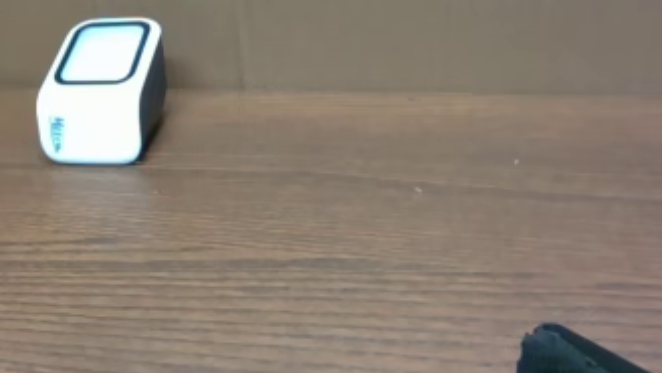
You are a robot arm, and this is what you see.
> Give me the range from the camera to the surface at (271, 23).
~62.2 centimeters
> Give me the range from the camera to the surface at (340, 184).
~50.3 centimeters
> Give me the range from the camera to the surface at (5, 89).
~67.5 centimeters
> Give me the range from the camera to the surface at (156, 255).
~42.4 centimeters
